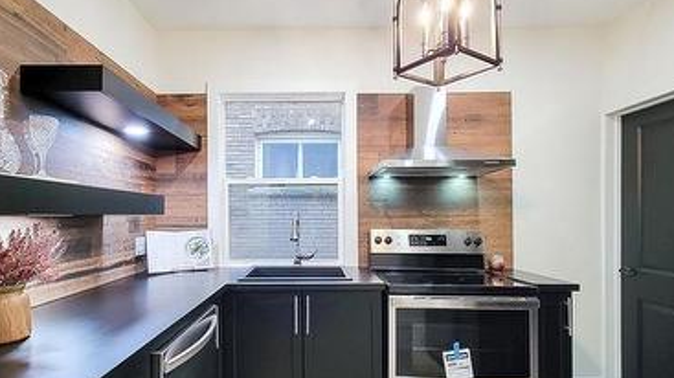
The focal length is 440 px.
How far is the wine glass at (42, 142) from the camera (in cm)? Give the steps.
Opposite edges: (51, 116), (36, 175)
True size ≈ 21.9 cm
Apparent size = sqrt((51 - 36)^2 + (175 - 116)^2) = 61 px
Depth = focal length * true size / apparent size = 440 * 21.9 / 61 = 158.0 cm
